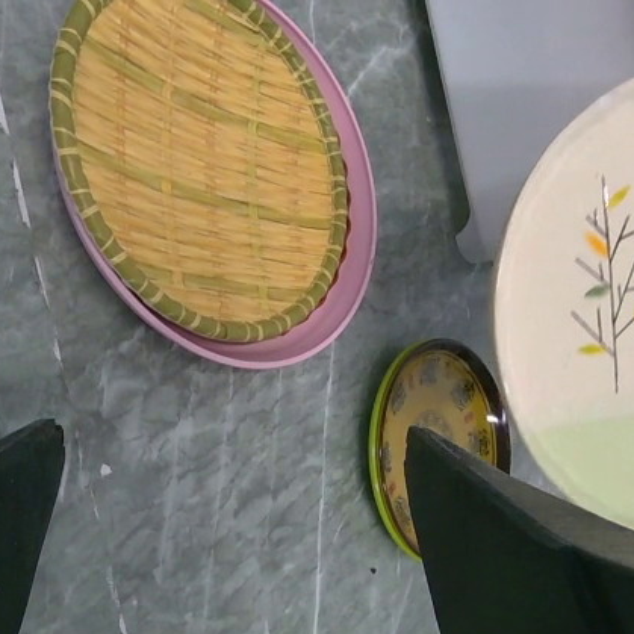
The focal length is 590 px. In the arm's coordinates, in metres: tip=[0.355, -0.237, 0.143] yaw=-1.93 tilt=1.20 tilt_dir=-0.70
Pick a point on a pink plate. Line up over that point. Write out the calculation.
Pink plate: at (317, 332)
Where the gripper would land: (42, 450)
Offset right in the image: about 0.133 m
Offset up in the image: about 0.068 m
Image right, in the arm's axes = (cos(yaw), sin(yaw)) = (cos(-1.93), sin(-1.93)) = (-0.352, -0.936)
Image up, in the arm's axes = (-sin(yaw), cos(yaw)) = (0.936, -0.352)
Move = offset right * image right + offset up * image up = 0.133 * (-0.352, -0.936) + 0.068 * (0.936, -0.352) = (0.017, -0.148) m
Target = tip + move = (0.355, -0.237) + (0.017, -0.148) = (0.372, -0.385) m
Length of the move = sqrt(0.017^2 + (-0.148)^2) = 0.149 m
Already lined up (within 0.02 m)? 0.149 >= 0.02, so no
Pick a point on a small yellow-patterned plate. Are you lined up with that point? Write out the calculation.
Small yellow-patterned plate: at (438, 386)
Where the gripper would land: (42, 450)
Offset right in the image: about 0.272 m
Offset up in the image: about 0.055 m
Image right, in the arm's axes = (cos(yaw), sin(yaw)) = (cos(-1.93), sin(-1.93)) = (-0.352, -0.936)
Image up, in the arm's axes = (-sin(yaw), cos(yaw)) = (0.936, -0.352)
Move = offset right * image right + offset up * image up = 0.272 * (-0.352, -0.936) + 0.055 * (0.936, -0.352) = (-0.044, -0.274) m
Target = tip + move = (0.355, -0.237) + (-0.044, -0.274) = (0.311, -0.511) m
Length of the move = sqrt((-0.044)^2 + (-0.274)^2) = 0.278 m
Lined up (within 0.02 m)? 0.278 >= 0.02, so no
